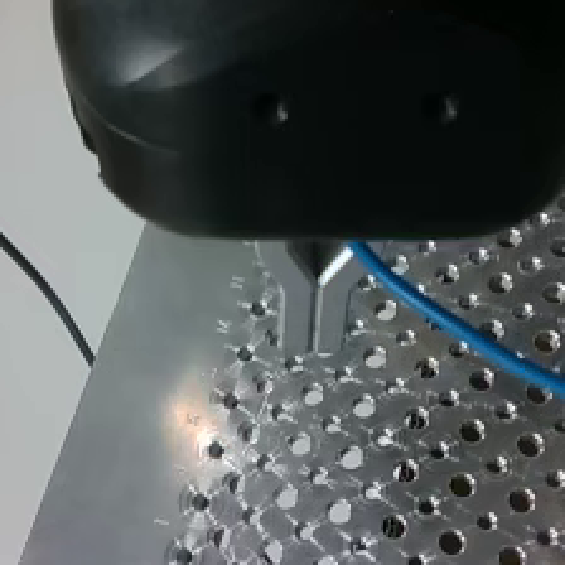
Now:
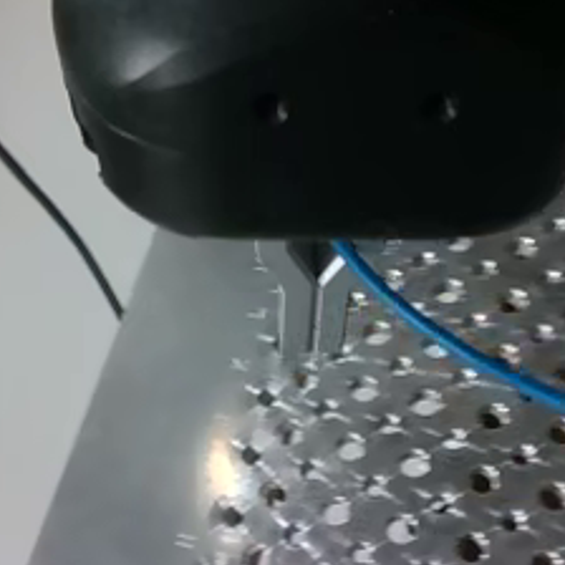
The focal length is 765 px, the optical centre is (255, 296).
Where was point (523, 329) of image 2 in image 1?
[436, 394]
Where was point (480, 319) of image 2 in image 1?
[401, 384]
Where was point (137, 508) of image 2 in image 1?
[104, 548]
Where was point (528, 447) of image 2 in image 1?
[436, 500]
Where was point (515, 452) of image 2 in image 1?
[425, 504]
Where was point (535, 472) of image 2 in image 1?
[441, 522]
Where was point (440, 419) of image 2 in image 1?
[364, 474]
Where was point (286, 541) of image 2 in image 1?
out of view
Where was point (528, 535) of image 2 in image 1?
out of view
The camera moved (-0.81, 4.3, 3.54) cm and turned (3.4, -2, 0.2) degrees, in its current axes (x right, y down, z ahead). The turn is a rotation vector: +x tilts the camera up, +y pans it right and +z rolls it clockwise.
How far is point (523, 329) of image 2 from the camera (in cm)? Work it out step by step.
Same point in image 1: (436, 394)
Lens distortion: small
With the camera's turn undone = (436, 394) rotated by (-3.4, 2, -0.2) degrees = (467, 441)
Disparity in y = 441 − 329 = 112 px
Pixels from centre = 441 − 296 = 145 px
Depth = (focal length × move down − pixels from centre × move ahead) ÷ disparity = (765 × 4.3 − 145 × 3.54) ÷ 112 = (3289.5 − 513.3) ÷ 112 = 2776.2 ÷ 112 = 24.8 cm
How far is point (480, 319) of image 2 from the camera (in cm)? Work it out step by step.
Same point in image 1: (401, 384)
Lens distortion: small
With the camera's turn undone = (401, 384) rotated by (-3.4, 2, -0.2) degrees = (431, 431)
Disparity in y = 431 − 319 = 112 px
Pixels from centre = 431 − 296 = 135 px
Depth = (focal length × move down − pixels from centre × move ahead) ÷ disparity = (765 × 4.3 − 135 × 3.54) ÷ 112 = (3289.5 − 477.9) ÷ 112 = 2811.6 ÷ 112 = 25.1 cm
